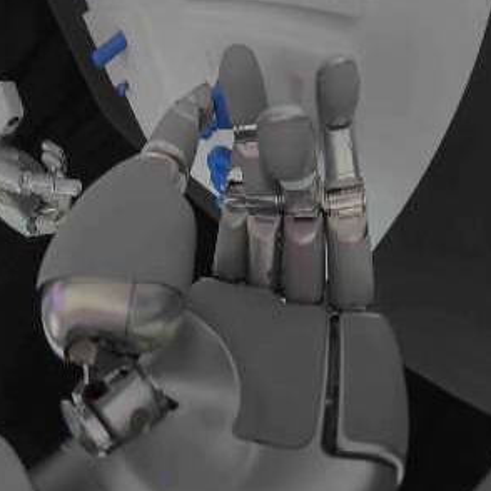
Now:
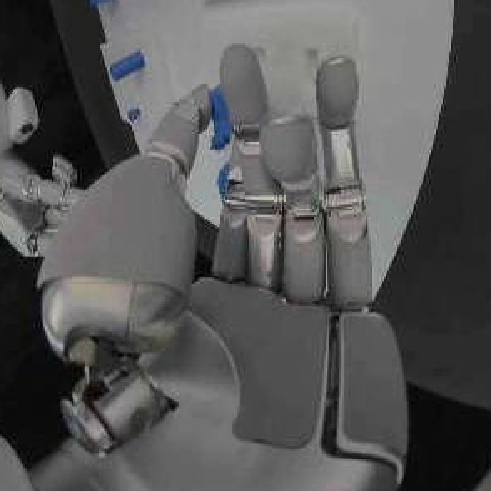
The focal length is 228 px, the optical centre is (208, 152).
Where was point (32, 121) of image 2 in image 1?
[17, 114]
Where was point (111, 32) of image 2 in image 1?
[92, 2]
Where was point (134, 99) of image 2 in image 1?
[122, 76]
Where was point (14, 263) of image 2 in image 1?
hidden
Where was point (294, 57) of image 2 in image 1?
[279, 78]
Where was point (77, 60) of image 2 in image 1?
[63, 21]
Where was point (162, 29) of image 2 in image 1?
[143, 12]
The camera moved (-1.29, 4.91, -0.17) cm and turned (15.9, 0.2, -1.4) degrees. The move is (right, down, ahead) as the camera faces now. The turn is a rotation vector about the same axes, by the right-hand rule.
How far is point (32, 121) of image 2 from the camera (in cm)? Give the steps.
Same point in image 1: (17, 114)
Lens distortion: too large to triangulate
Depth by eye ≈ 22.1 cm
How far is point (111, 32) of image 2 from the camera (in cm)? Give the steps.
Same point in image 1: (92, 2)
Lens distortion: too large to triangulate
Depth by eye ≈ 28.6 cm
